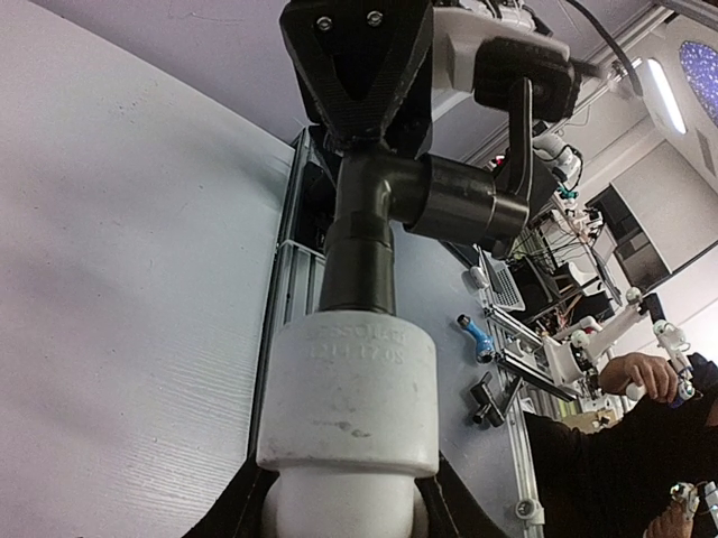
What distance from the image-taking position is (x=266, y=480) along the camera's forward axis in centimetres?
7.8

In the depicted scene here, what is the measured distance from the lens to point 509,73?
163 mm

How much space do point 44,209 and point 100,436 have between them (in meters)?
0.244

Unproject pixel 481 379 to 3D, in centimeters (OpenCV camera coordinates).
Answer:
(24.4, 21.6, 65.4)

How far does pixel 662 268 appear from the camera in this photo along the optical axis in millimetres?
3534

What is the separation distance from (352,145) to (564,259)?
4280 mm

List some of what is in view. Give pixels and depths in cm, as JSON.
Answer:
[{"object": "fitting", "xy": [349, 382], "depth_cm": 6.2}, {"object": "tap", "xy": [376, 235], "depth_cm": 9.1}]

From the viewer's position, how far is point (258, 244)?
0.516m

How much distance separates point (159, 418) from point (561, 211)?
120.39 inches

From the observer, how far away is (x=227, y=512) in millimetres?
63

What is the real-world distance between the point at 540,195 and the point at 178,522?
1674 mm

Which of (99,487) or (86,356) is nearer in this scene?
(99,487)

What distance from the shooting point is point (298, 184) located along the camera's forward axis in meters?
0.623

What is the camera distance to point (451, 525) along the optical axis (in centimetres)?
6.3

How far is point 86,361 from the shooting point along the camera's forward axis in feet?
0.927

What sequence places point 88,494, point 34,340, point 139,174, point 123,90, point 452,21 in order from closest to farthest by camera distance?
point 452,21 → point 88,494 → point 34,340 → point 139,174 → point 123,90

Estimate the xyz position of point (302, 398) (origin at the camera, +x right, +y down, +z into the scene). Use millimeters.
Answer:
(-8, 24, 63)

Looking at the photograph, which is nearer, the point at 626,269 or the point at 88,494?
the point at 88,494
